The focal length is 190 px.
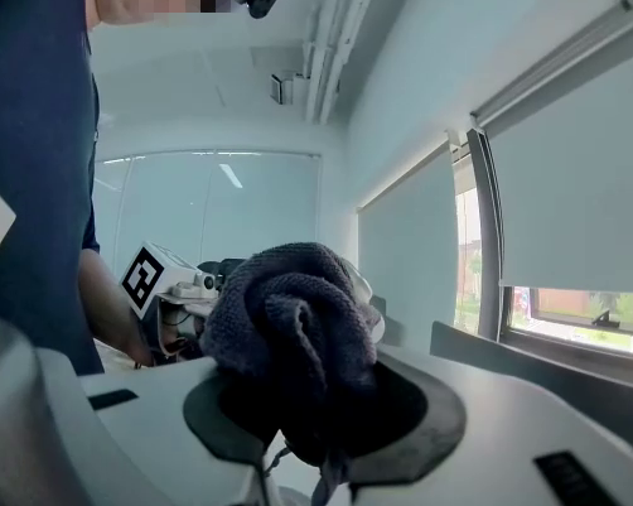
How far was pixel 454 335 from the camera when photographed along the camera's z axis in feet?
1.35

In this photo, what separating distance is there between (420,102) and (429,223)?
1.830 ft

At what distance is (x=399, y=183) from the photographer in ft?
3.64

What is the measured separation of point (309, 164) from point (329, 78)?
85.1cm

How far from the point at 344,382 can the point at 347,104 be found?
2633 millimetres

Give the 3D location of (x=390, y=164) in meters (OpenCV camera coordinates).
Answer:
(0.419, -0.512, 0.991)

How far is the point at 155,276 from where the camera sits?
168mm

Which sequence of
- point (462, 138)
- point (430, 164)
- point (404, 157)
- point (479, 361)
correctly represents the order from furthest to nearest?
point (404, 157) → point (430, 164) → point (462, 138) → point (479, 361)

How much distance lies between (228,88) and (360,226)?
2.19 metres

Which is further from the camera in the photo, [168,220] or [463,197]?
[168,220]

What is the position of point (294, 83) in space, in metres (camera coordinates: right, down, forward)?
(-0.264, -1.761, 1.607)

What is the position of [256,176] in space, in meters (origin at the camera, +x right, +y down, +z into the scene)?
(-0.615, -0.777, 1.832)

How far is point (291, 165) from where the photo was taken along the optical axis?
188.2 centimetres

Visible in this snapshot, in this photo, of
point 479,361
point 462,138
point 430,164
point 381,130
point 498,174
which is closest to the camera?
point 479,361

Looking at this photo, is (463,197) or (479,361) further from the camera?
(463,197)

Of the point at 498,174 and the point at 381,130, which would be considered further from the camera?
the point at 381,130

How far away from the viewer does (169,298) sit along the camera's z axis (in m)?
0.17

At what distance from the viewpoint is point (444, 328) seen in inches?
17.91

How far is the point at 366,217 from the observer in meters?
1.69

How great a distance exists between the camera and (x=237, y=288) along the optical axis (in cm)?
7.8

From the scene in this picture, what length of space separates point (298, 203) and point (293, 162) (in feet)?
1.51

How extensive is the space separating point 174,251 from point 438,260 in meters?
2.16

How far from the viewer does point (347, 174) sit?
1.86 meters
